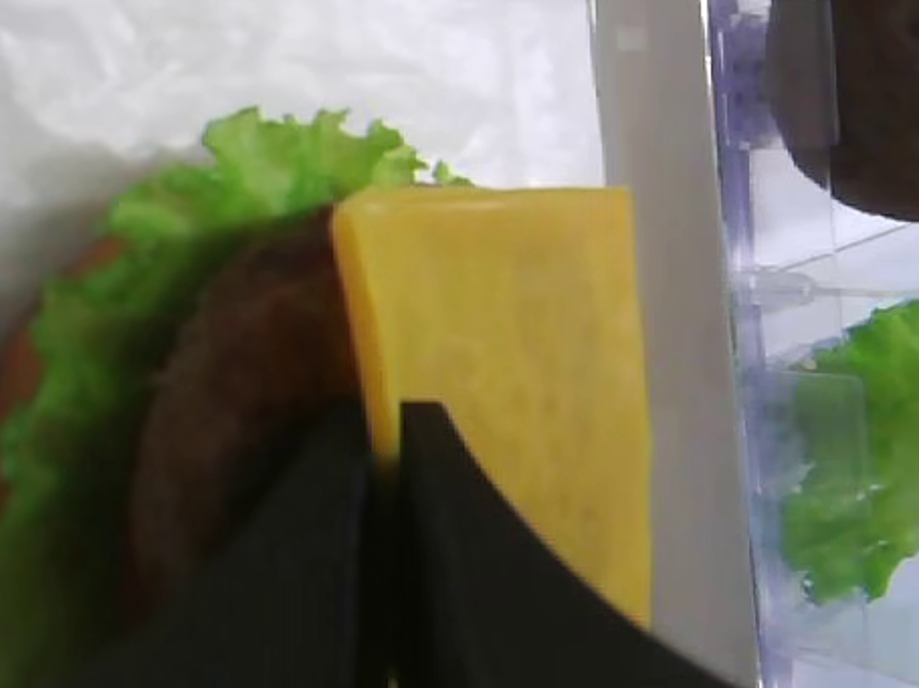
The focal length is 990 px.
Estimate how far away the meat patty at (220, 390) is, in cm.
12.6
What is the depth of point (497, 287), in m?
0.144
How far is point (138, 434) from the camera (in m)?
0.126
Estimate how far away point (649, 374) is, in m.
0.239
